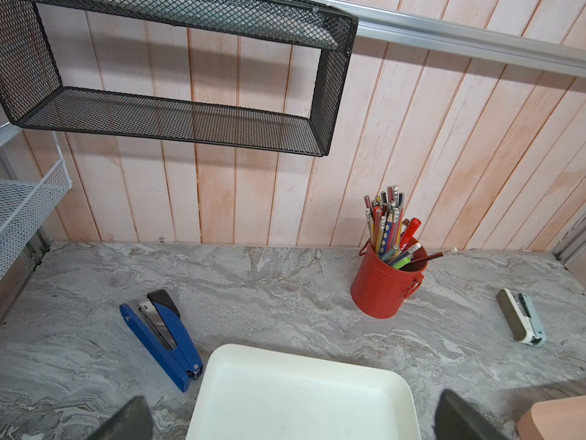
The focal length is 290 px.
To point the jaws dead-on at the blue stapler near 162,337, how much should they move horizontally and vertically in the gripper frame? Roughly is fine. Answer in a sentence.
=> Move 7 inches left and 8 inches down.
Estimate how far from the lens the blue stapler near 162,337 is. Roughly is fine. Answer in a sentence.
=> It's roughly 16 inches from the lens.
